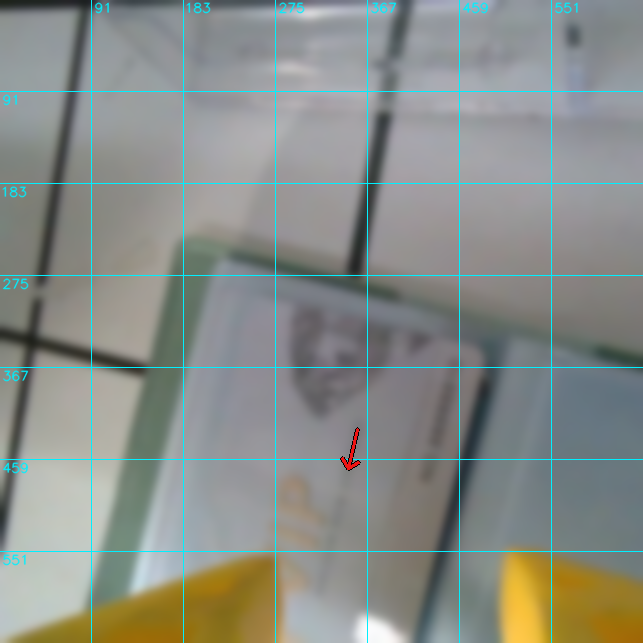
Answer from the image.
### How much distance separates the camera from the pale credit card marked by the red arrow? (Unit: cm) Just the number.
12.9

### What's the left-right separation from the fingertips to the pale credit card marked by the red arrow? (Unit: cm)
0.8 left

